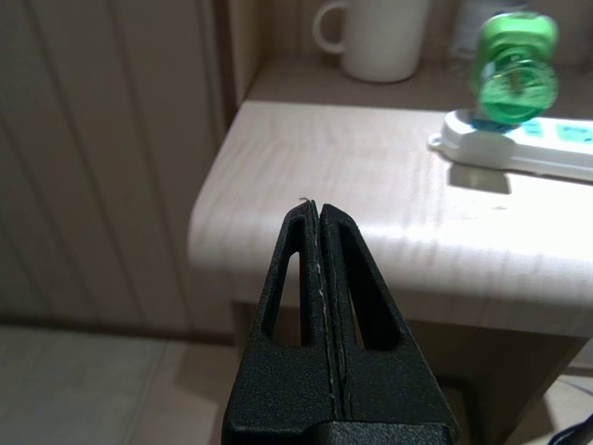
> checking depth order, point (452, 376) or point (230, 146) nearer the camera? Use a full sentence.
Comparing how far point (452, 376) and point (230, 146) are from the camera, the nearer is point (230, 146).
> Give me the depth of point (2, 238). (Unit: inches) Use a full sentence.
Judging by eye, point (2, 238) is 36.6 inches from the camera.
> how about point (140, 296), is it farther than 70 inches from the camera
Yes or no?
no
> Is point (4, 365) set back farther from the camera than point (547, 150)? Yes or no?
yes
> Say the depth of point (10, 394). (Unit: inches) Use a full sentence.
The distance between the camera and point (10, 394) comes out to 39.5 inches.
